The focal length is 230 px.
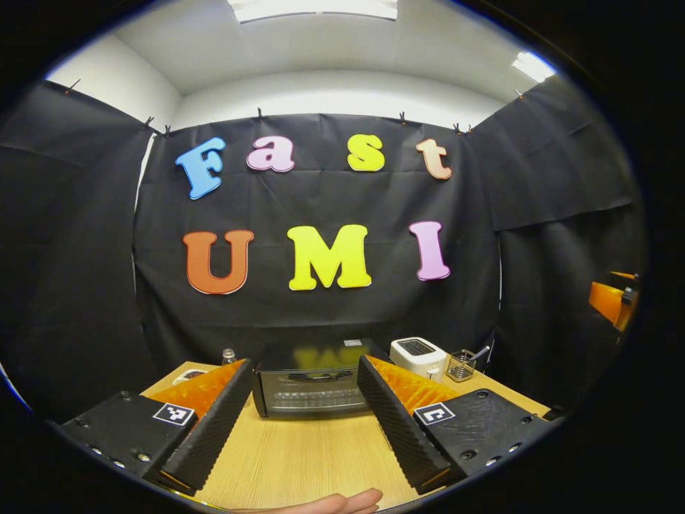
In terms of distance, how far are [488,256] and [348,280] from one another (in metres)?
0.705

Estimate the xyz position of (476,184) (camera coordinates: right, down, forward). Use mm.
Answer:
(731, -433, 1015)

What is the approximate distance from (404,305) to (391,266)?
19.4 centimetres

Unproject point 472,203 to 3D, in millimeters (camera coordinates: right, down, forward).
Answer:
(666, -302, 998)

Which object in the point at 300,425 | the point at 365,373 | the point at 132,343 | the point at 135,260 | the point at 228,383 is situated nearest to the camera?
the point at 228,383

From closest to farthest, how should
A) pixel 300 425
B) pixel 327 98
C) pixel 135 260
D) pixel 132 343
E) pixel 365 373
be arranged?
pixel 365 373 → pixel 300 425 → pixel 132 343 → pixel 135 260 → pixel 327 98

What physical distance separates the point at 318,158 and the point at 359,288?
670 mm

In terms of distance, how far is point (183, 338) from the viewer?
2.429 feet

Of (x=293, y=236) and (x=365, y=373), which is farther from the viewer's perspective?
(x=293, y=236)

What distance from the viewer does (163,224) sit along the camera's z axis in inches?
29.68

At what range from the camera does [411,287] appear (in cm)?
92.1

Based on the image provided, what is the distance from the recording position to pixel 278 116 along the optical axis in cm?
93.2

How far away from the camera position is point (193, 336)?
0.746 m

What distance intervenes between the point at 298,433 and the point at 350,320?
0.550 meters

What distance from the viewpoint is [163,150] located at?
2.522ft

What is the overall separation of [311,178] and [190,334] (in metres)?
0.923

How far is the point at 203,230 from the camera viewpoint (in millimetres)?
808

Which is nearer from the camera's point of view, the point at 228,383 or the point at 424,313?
the point at 228,383

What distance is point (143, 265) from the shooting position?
0.704m

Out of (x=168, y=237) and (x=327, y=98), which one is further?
(x=327, y=98)

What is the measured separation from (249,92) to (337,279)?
144.2 cm

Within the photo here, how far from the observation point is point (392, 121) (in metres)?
1.055

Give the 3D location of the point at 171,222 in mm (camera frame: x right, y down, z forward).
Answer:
(-725, -178, 769)
